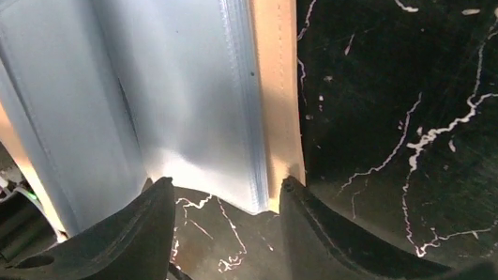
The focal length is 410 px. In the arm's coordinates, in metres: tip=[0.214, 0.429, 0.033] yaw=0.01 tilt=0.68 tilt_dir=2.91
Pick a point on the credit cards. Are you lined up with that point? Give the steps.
Credit cards: pixel (143, 80)
Going straight down, the gripper lands at: (233, 176)
Gap right in the picture: about -0.038 m
Gap up in the picture: about 0.030 m
Picture right, in the arm's axes = (cos(yaw), sin(yaw)) = (cos(0.01), sin(0.01)) = (1.000, 0.010)
Picture up, in the arm's axes = (-sin(yaw), cos(yaw)) = (-0.010, 1.000)
Move = gap right * picture right + gap up * picture up = -0.038 * (1.000, 0.010) + 0.030 * (-0.010, 1.000) = (-0.038, 0.030) m
New position = tip + move = (0.214, 0.429) + (-0.038, 0.030) = (0.176, 0.459) m
Length of the move = sqrt((-0.038)^2 + 0.030^2) = 0.048 m
Lined up (within 0.02 m)? 0.048 >= 0.02, so no
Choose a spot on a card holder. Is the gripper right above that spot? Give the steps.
Card holder: pixel (278, 43)
Going straight down, the gripper lands at: (233, 176)
Gap right in the picture: about 0.009 m
Gap up in the picture: about 0.055 m
Picture right, in the arm's axes = (cos(yaw), sin(yaw)) = (cos(0.01), sin(0.01)) = (1.000, 0.010)
Picture up, in the arm's axes = (-sin(yaw), cos(yaw)) = (-0.010, 1.000)
Move = gap right * picture right + gap up * picture up = 0.009 * (1.000, 0.010) + 0.055 * (-0.010, 1.000) = (0.008, 0.055) m
New position = tip + move = (0.214, 0.429) + (0.008, 0.055) = (0.222, 0.484) m
Length of the move = sqrt(0.008^2 + 0.055^2) = 0.056 m
Lined up (within 0.02 m)? 0.056 >= 0.02, so no
